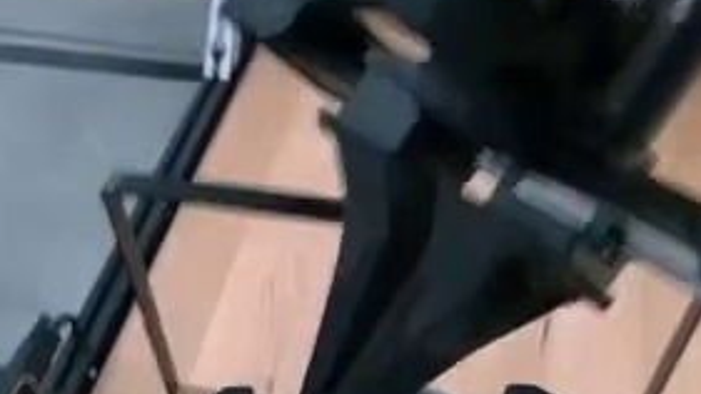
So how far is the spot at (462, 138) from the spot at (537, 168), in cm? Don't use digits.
Two centimetres.

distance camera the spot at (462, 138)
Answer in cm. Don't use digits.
Twenty centimetres.

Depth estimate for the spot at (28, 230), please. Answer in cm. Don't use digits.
One hundred forty-seven centimetres.

